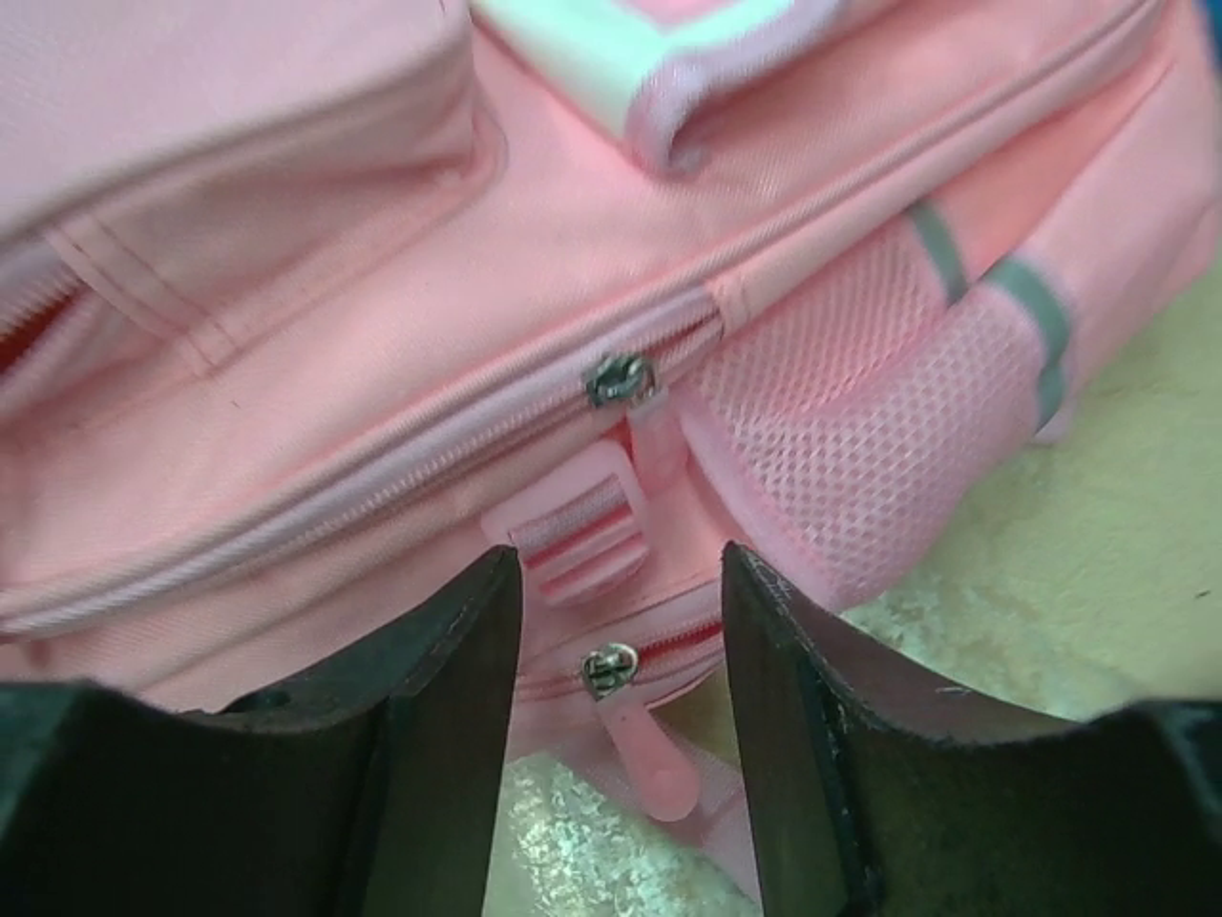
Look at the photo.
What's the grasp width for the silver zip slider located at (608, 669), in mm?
About 13 mm.
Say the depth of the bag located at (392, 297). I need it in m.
Around 0.136 m.
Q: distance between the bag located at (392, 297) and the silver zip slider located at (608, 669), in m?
0.089 m
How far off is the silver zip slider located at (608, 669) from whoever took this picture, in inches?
Looks like 6.5 in.
